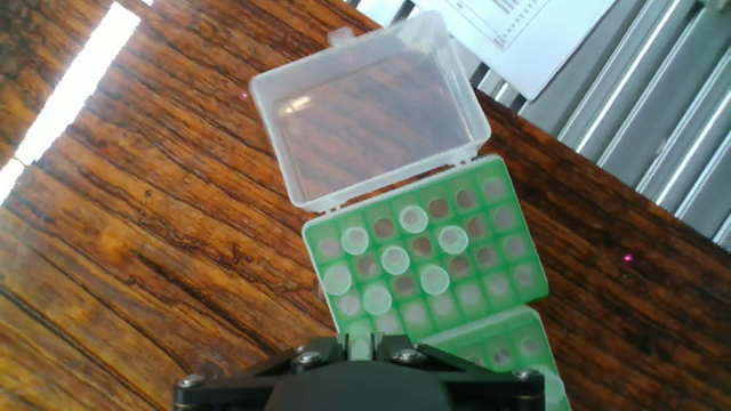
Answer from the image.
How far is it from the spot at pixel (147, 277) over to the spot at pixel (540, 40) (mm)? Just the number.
376
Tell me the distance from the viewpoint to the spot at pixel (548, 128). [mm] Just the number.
426
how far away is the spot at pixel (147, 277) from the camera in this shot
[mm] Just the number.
428
